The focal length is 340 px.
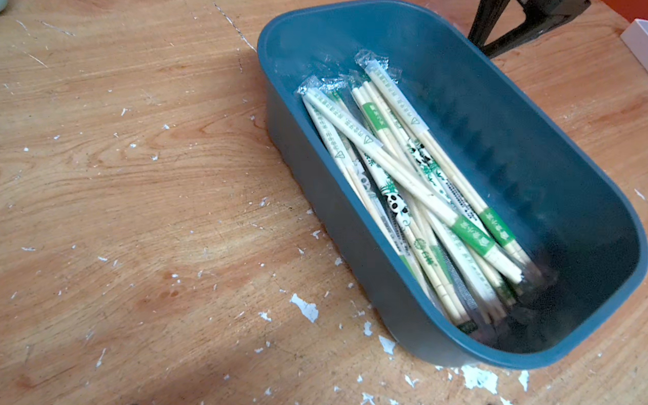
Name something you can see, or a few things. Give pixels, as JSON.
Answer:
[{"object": "storage box", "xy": [342, 229]}]

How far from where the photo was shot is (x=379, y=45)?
30.4 centimetres

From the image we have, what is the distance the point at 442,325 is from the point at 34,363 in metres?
0.195

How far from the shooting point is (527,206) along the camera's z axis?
0.894 ft

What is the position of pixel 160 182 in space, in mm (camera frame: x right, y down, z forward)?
(-109, -12, 225)

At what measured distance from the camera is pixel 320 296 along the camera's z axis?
0.210 m

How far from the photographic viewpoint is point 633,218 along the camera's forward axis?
0.216 meters

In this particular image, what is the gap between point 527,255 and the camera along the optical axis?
0.256m

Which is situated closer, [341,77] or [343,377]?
[343,377]

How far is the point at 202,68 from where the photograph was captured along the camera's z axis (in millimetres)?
292

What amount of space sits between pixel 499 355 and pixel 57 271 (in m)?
0.226

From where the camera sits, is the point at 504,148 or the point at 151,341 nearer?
the point at 151,341

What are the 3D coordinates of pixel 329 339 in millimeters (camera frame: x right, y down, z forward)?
(3, 75, 196)

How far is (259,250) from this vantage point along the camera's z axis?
8.51 inches

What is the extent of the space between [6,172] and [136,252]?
97 mm

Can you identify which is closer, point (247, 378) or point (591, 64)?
point (247, 378)

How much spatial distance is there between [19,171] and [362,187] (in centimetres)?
22.2

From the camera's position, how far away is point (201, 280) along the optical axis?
0.646 feet
